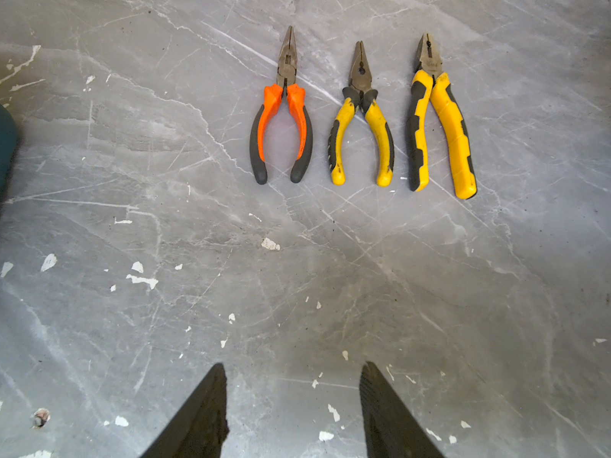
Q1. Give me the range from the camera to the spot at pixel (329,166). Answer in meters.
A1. 0.238 m

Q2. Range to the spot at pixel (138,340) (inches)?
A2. 6.9 in

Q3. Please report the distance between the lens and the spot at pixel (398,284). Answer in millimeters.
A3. 211 mm

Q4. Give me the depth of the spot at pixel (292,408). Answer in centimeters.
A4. 17.4 cm

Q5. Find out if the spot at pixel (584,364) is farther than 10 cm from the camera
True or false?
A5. True

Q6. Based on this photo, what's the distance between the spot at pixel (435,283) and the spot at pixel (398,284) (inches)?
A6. 1.2 in

